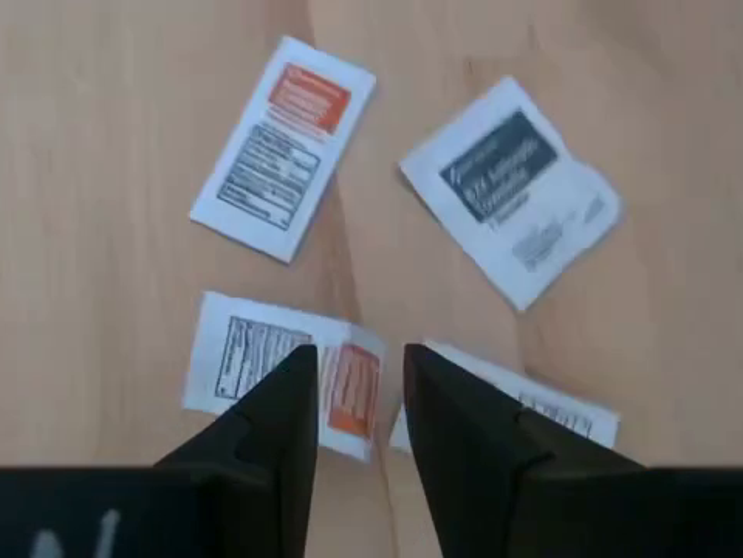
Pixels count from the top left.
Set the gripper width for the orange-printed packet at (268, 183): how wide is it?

~3.1 centimeters

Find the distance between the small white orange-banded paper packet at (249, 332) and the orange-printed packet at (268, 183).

~4.3 centimeters

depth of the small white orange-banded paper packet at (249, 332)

~13.8 centimeters

